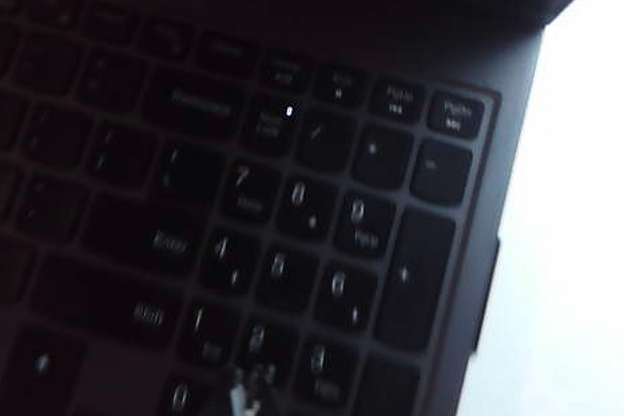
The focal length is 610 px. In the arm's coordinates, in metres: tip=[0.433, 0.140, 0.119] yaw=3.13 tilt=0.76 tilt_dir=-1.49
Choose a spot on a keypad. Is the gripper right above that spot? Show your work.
Keypad: at (303, 269)
Spot straight below the gripper: (285, 326)
Gap right in the picture ~ 0.005 m
Gap up in the picture ~ 0.014 m
Picture right, in the arm's axes = (cos(yaw), sin(yaw)) = (cos(3.13), sin(3.13)) = (-1.000, 0.012)
Picture up, in the arm's axes = (-sin(yaw), cos(yaw)) = (-0.012, -1.000)
Move = gap right * picture right + gap up * picture up = 0.005 * (-1.000, 0.012) + 0.014 * (-0.012, -1.000) = (-0.005, -0.014) m
Target = tip + move = (0.433, 0.140) + (-0.005, -0.014) = (0.428, 0.126) m
Length of the move = sqrt((-0.005)**2 + (-0.014)**2) = 0.015 m
Lined up (within 0.02 m)? 0.015 < 0.02, so yes
